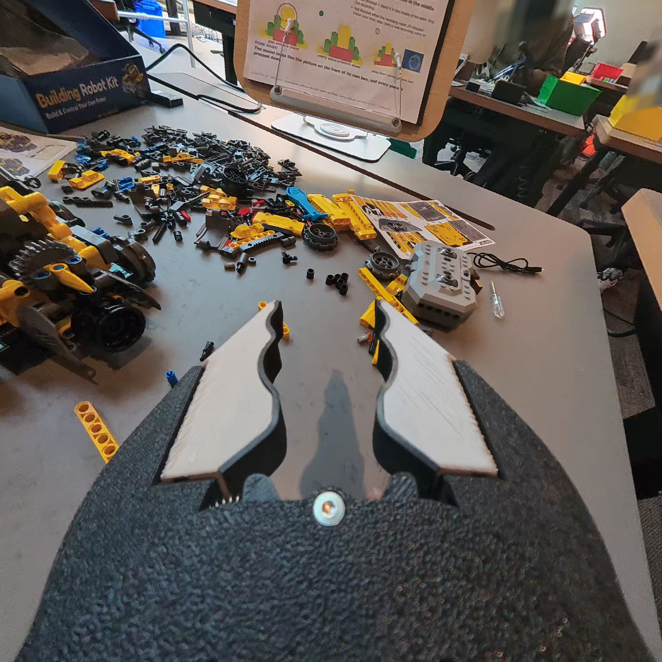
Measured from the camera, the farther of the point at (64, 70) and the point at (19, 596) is the point at (64, 70).
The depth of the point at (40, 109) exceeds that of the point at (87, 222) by 2.9 in.
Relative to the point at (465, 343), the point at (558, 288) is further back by 3.7 in.
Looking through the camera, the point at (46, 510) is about 5.3 in away.
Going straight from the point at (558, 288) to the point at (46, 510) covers 19.7 in.
